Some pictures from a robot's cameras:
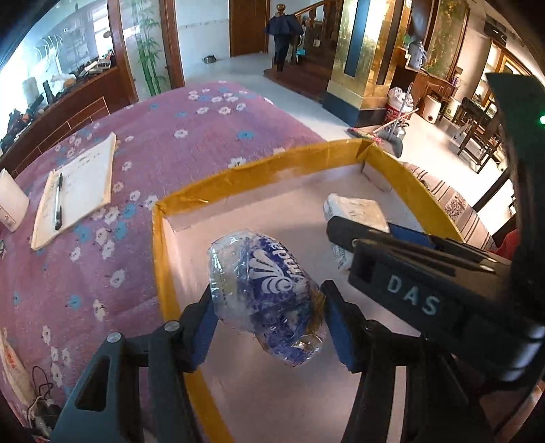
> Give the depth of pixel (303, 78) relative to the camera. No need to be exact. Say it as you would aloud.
eighty-four inches
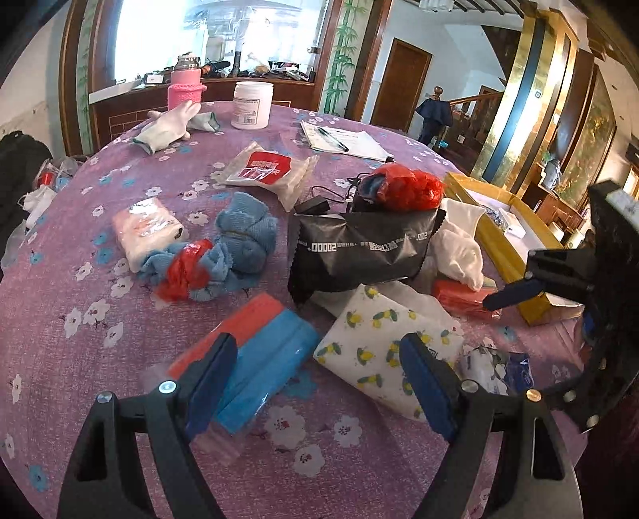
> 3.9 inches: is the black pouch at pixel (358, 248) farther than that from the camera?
yes
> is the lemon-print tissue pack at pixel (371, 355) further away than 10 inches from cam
no
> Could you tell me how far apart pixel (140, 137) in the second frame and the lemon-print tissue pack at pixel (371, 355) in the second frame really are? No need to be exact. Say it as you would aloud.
eighteen inches
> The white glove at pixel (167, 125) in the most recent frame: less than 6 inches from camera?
no
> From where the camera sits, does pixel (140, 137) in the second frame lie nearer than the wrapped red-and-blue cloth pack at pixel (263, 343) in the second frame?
no
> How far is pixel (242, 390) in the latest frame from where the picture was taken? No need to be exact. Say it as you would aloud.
four inches
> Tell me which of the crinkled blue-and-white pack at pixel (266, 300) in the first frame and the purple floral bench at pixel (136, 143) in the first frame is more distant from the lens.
the purple floral bench
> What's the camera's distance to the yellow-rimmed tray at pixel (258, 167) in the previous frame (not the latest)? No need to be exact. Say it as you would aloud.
seven inches
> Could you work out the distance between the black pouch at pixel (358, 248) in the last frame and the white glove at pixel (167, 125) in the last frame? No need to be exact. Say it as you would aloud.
seventeen inches
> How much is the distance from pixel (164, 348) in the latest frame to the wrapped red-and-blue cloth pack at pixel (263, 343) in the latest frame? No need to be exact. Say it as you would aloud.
three inches
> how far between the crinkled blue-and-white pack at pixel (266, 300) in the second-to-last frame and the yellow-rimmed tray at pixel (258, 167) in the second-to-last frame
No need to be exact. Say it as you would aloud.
five inches
